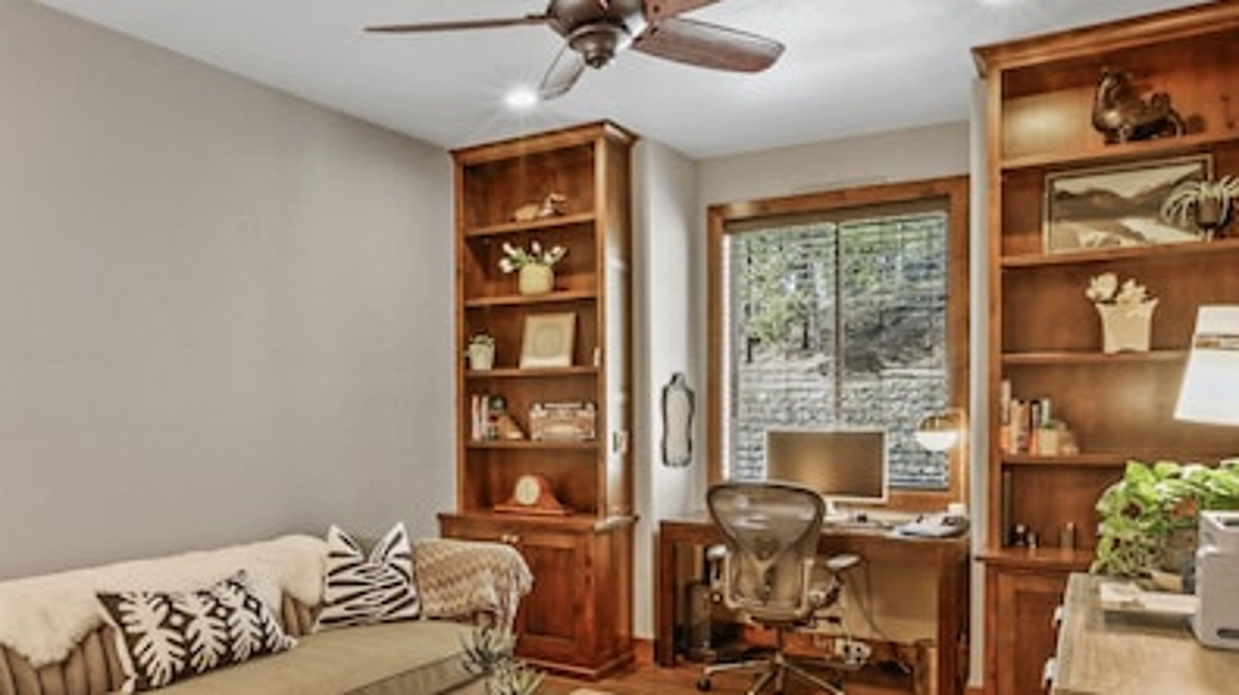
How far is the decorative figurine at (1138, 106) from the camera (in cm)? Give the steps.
Edge pixels: (1091, 124), (1185, 124)
True size ≈ 33.4 cm
Size in the image = 1185 − 1091 = 94 px
Focal length ≈ 950 px
Depth = focal length × true size / size in the image = 950 × 33.4 / 94 = 337.6 cm
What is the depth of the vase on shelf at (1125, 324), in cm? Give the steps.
Edge pixels: (1094, 307), (1156, 307)
True size ≈ 22.5 cm
Size in the image = 1156 − 1094 = 62 px
Depth = focal length × true size / size in the image = 950 × 22.5 / 62 = 344.8 cm
